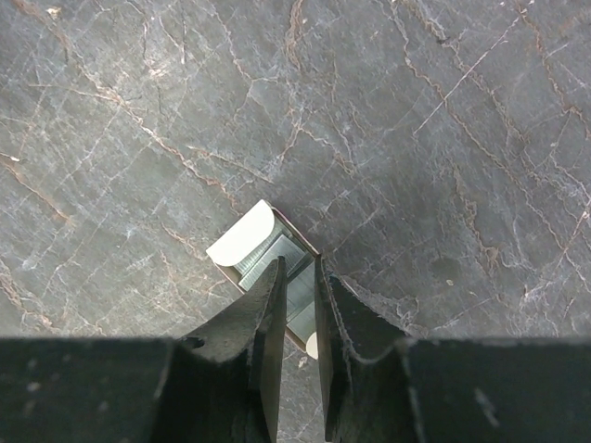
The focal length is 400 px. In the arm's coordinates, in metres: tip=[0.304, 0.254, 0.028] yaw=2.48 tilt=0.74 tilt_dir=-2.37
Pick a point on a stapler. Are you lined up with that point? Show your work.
Stapler: at (249, 237)
Spot straight below the gripper: (297, 261)
Gap right in the picture ≈ -0.018 m
Gap up in the picture ≈ 0.011 m
Picture right, in the arm's axes = (cos(yaw), sin(yaw)) = (cos(2.48), sin(2.48)) = (-0.789, 0.614)
Picture up, in the arm's axes = (-sin(yaw), cos(yaw)) = (-0.614, -0.789)
Move = gap right × picture right + gap up × picture up = -0.018 × (-0.789, 0.614) + 0.011 × (-0.614, -0.789) = (0.007, -0.020) m
New position = tip + move = (0.304, 0.254) + (0.007, -0.020) = (0.311, 0.234) m
Distance to move = √(0.007² + (-0.020)²) = 0.021 m
Lined up (within 0.02 m)? 0.021 ≥ 0.02, so no
